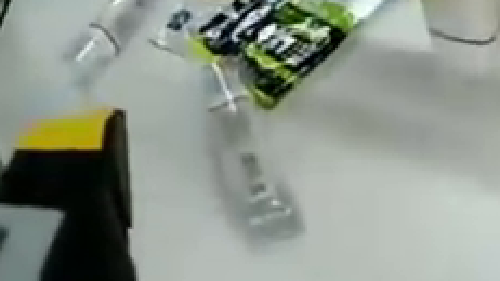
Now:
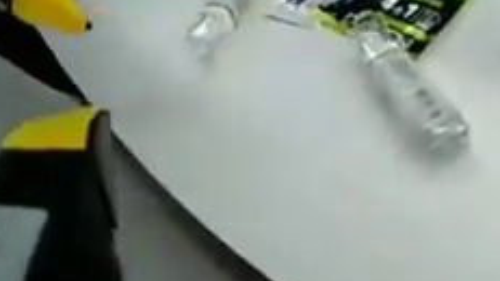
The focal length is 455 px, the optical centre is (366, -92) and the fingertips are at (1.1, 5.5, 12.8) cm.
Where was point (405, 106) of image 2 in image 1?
[230, 174]
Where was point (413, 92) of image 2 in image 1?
[239, 157]
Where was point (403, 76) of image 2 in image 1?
[235, 135]
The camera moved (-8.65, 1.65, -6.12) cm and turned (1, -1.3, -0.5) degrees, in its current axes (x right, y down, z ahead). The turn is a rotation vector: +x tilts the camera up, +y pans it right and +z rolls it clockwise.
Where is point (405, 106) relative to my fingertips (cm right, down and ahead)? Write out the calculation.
In image 1: (230, 174)
Lens distortion: too large to triangulate
Estimated depth ≈ 25.0 cm
Right of the camera ≈ 2.3 cm
Down from the camera ≈ 11.8 cm
From the fingertips = (right, down, depth) - fingertips = (2.3, 11.8, 25.0) - (1.1, 5.5, 12.8) = (1.2, 6.3, 12.2) cm
Would the fingertips close on that exact spot? no
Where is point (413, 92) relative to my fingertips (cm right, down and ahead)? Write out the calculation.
In image 1: (239, 157)
Lens distortion: too large to triangulate
Estimated depth ≈ 25.6 cm
Right of the camera ≈ 2.8 cm
Down from the camera ≈ 11.1 cm
From the fingertips = (right, down, depth) - fingertips = (2.8, 11.1, 25.6) - (1.1, 5.5, 12.8) = (1.7, 5.6, 12.8) cm
Would the fingertips close on that exact spot? no
